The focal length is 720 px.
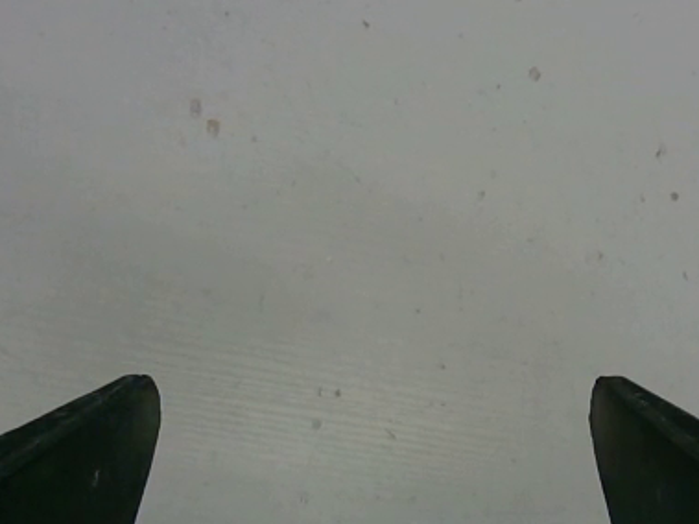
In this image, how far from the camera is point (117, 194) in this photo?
0.304 metres

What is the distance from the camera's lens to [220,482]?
0.286 meters

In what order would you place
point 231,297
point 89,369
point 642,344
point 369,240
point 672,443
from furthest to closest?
point 642,344 > point 369,240 > point 231,297 > point 89,369 > point 672,443

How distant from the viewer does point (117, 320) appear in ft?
0.954

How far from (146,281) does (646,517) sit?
230 mm

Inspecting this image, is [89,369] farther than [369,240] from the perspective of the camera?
No

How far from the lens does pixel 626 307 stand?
37.5 centimetres

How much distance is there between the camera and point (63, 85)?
0.310 m

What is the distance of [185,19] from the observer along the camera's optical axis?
1.100ft

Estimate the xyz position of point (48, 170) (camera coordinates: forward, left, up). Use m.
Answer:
(0.298, 0.119, 0.036)

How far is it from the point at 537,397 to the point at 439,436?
5.7 centimetres

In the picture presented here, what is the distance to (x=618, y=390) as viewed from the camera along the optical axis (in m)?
0.130

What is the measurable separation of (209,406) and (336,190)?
0.113m

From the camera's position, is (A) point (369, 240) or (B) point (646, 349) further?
(B) point (646, 349)

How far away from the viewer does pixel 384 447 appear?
31.1 cm

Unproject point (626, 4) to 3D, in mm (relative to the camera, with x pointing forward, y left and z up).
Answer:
(432, -168, 156)

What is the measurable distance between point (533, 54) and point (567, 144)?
0.177 ft

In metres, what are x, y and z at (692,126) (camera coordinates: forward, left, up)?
(0.426, -0.208, 0.082)

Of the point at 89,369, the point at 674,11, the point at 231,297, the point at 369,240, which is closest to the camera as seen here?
the point at 89,369

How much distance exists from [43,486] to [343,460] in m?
0.209

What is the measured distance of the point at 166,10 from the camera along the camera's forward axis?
13.13 inches

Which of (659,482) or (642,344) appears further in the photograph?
(642,344)
